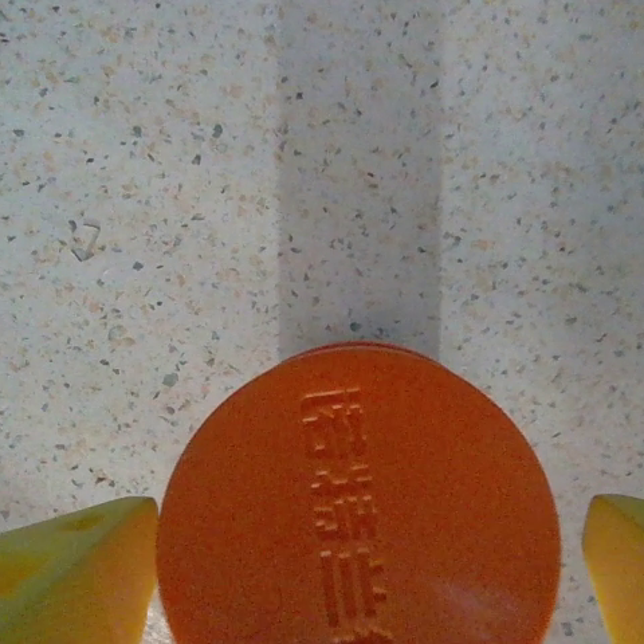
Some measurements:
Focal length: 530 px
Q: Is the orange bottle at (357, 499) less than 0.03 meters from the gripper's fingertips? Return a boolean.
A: True
